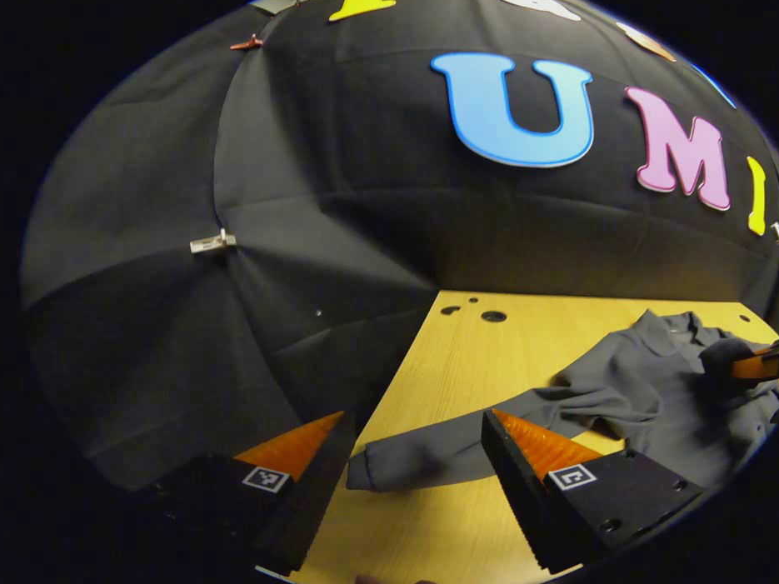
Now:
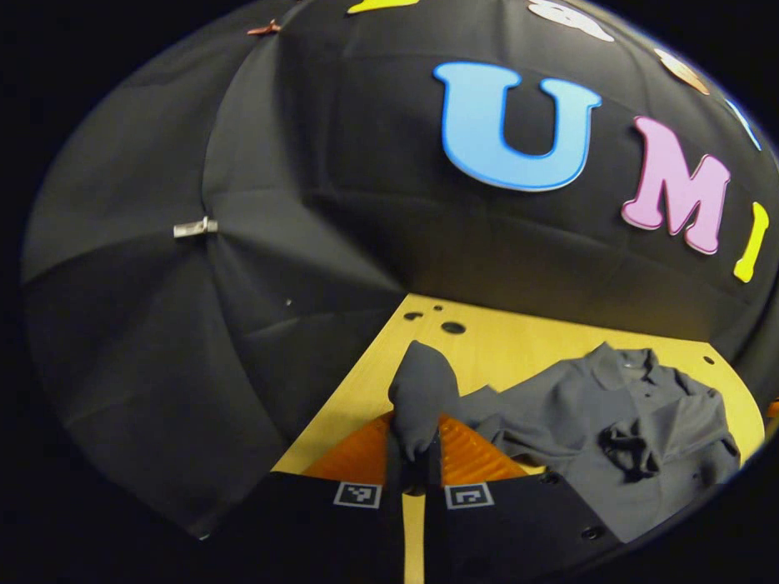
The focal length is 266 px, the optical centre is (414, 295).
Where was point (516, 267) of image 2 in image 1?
[547, 247]
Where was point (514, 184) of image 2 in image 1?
[533, 162]
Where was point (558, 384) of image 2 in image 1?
[614, 356]
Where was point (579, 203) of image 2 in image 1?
[597, 174]
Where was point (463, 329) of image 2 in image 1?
[504, 316]
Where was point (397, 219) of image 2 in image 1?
[421, 213]
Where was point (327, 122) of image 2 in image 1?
[333, 125]
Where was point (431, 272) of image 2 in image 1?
[461, 264]
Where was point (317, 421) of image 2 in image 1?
[369, 431]
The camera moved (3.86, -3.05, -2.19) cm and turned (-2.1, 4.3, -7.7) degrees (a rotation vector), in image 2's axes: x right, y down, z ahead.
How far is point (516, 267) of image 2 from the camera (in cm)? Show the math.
In image 1: (547, 247)
Lens distortion: too large to triangulate
Depth by eye ≈ 57.1 cm
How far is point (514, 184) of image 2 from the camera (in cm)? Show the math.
In image 1: (533, 162)
Lens distortion: too large to triangulate
Depth by eye ≈ 44.0 cm
